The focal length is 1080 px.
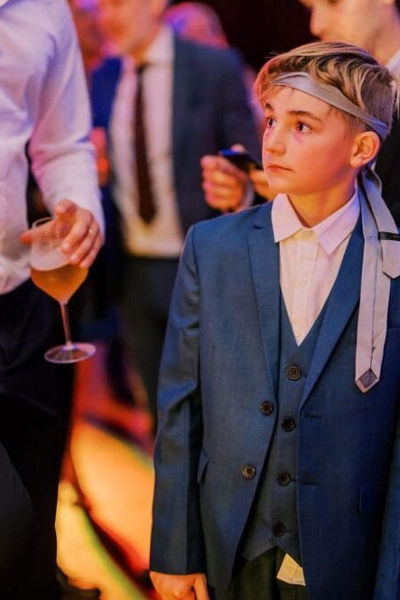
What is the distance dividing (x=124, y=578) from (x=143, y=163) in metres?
1.63

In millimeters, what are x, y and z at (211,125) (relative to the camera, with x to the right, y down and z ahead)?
(45, -662, 4075)

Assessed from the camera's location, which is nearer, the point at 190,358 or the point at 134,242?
the point at 190,358

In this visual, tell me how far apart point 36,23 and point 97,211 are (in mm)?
442

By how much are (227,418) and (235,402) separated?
1.3 inches

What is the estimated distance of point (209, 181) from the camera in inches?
98.3

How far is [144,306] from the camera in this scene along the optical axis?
4.03 meters

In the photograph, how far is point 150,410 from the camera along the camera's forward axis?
402 cm

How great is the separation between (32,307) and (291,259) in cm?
69

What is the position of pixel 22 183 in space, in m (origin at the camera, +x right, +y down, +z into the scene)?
(-0.38, -0.25, 2.31)

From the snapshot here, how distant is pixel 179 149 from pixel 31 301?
1825mm

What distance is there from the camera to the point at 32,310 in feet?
7.84

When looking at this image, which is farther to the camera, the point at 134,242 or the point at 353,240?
the point at 134,242

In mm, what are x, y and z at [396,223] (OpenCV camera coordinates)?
(423, -165, 2320)

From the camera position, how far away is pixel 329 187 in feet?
6.32

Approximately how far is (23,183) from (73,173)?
20 cm

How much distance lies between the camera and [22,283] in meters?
2.35

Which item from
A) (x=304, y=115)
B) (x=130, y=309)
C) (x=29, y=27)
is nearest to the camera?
(x=304, y=115)

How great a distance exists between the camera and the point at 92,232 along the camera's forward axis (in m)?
2.33

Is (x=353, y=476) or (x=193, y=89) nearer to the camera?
(x=353, y=476)

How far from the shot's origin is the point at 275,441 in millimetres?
1949

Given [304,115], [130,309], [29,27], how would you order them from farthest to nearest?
[130,309], [29,27], [304,115]

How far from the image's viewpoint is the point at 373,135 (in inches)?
75.7
